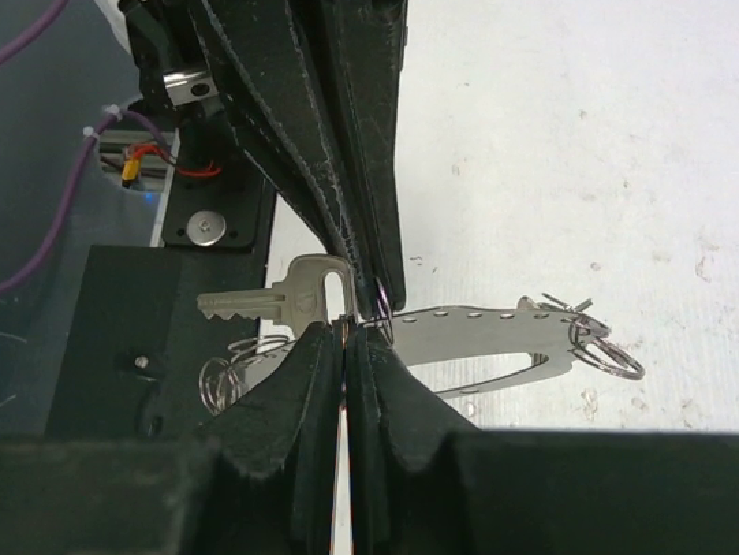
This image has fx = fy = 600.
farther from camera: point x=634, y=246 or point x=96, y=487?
point x=634, y=246

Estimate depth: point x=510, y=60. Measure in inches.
20.2

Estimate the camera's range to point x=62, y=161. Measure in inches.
18.6

